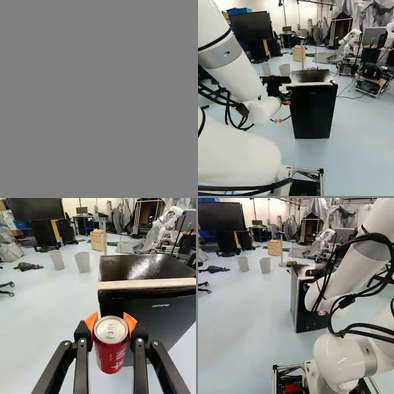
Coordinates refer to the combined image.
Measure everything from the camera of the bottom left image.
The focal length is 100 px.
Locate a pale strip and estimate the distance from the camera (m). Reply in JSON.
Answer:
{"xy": [153, 283], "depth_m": 0.358}

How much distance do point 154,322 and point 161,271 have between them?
243mm

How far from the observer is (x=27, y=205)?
3046 mm

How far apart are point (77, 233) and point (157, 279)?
300.23 inches

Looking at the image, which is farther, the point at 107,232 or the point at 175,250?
the point at 107,232

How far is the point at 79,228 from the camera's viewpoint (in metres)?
6.514

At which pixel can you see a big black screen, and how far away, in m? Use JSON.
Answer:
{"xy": [35, 208], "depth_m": 3.084}

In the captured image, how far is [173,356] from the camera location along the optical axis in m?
0.795

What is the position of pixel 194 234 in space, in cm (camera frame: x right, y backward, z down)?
(209.1, -184.9, -135.4)

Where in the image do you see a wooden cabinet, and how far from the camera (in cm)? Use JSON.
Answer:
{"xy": [97, 241], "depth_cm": 348.4}

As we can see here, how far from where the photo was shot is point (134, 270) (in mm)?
463

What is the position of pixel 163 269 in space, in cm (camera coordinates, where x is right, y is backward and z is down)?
(32.2, -44.8, -13.3)

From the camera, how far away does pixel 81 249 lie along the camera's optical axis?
12.956ft

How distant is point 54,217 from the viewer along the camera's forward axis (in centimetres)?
320.0

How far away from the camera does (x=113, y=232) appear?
6.885 m

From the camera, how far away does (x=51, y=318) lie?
1.328 metres

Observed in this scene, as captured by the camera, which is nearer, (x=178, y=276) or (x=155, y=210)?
(x=178, y=276)

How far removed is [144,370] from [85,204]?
26.730 ft

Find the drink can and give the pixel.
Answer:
[111, 357]

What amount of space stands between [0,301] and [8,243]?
8.334 ft

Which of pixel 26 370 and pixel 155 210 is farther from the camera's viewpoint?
pixel 155 210

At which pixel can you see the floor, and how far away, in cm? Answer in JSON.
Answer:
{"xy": [22, 333], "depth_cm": 119.5}
